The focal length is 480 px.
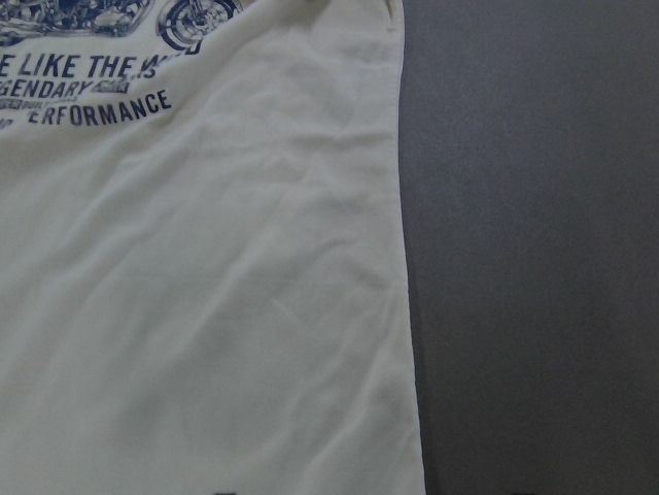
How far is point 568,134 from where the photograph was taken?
240 millimetres

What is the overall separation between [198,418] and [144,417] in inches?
0.87

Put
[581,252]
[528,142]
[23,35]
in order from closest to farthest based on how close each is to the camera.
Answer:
[581,252] < [528,142] < [23,35]

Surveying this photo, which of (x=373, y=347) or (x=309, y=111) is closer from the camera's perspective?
(x=373, y=347)

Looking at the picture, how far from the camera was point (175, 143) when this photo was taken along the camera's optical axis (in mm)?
246

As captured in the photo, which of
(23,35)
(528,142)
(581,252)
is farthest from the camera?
(23,35)

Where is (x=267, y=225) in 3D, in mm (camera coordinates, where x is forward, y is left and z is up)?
(226, 30, 10)

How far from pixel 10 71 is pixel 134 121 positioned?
0.286 feet

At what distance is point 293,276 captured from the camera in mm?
215

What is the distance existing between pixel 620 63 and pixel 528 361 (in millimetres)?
175

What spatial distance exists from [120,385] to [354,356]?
0.323 feet

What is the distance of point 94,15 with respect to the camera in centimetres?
28.7

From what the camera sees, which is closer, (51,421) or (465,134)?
(51,421)

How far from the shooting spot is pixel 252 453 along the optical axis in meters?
0.187

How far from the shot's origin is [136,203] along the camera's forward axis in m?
0.233

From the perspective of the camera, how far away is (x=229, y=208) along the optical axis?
230 millimetres

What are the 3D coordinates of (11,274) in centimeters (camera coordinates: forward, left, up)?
(22.0, 14.8, -1.3)

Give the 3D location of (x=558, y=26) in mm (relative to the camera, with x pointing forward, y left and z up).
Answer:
(269, -129, 124)

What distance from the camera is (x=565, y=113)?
245mm

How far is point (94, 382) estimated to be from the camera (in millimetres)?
200

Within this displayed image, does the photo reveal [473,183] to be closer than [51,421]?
No

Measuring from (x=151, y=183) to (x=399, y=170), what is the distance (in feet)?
0.404

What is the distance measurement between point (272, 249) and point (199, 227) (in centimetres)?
3.7
